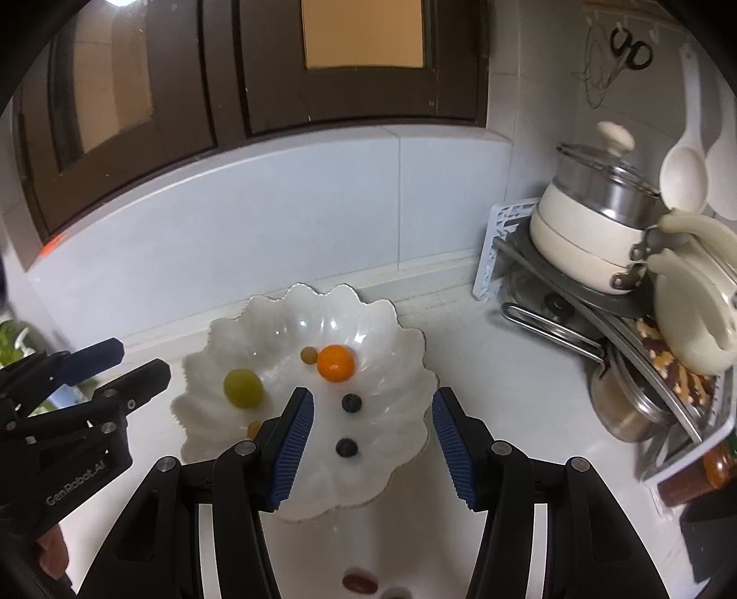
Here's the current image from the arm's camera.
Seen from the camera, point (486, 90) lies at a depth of 31 cm.
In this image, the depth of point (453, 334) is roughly 39 cm.
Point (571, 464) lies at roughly 6 cm from the camera.
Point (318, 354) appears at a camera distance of 33 cm.
